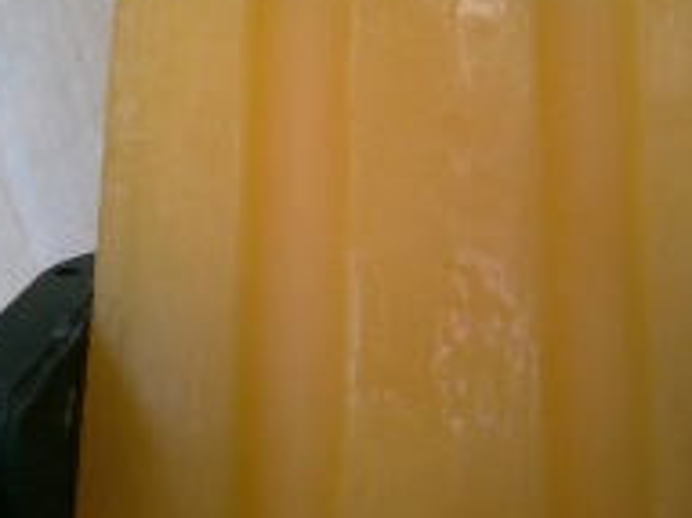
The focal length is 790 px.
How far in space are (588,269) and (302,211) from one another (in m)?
0.03

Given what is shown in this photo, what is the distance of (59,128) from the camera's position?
159 millimetres

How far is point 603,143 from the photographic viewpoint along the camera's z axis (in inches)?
3.13

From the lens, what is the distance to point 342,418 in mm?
74

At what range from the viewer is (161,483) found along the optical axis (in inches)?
2.94

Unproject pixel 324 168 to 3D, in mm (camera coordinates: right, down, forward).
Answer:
(-2, -9, 78)

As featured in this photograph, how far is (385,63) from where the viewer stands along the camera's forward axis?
79mm

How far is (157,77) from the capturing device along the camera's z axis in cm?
8.0

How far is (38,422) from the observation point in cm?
6.8

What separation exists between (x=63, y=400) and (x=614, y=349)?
52mm

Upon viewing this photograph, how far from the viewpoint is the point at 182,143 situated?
0.08 meters

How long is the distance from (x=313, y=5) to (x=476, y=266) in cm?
3.2

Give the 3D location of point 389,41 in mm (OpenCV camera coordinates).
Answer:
(4, -22, 79)

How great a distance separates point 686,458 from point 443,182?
3.5cm

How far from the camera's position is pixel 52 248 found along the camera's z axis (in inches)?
6.11

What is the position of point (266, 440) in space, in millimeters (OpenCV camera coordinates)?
(-8, 17, 75)

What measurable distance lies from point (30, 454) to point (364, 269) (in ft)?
0.11
